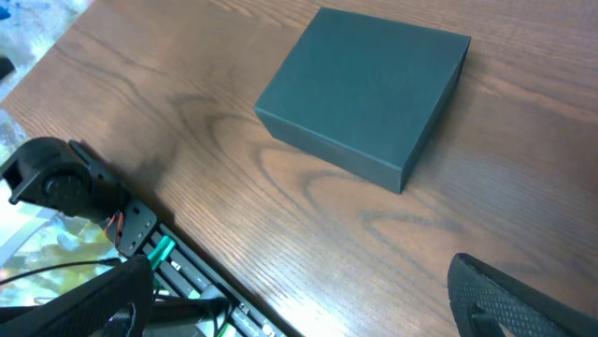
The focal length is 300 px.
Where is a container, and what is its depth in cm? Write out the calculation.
Location: (365, 94)
Edge pixels: (324, 159), (391, 20)
Span in the image = √((391 - 324)² + (159 - 20)²) = 154 px
True span ≈ 19.3 cm
Distance from the camera = focal length · true span / span in the image = 300 · 19.3 / 154 = 37.6 cm
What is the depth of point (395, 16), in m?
0.482
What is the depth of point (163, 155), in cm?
51.6
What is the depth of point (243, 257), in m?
0.407
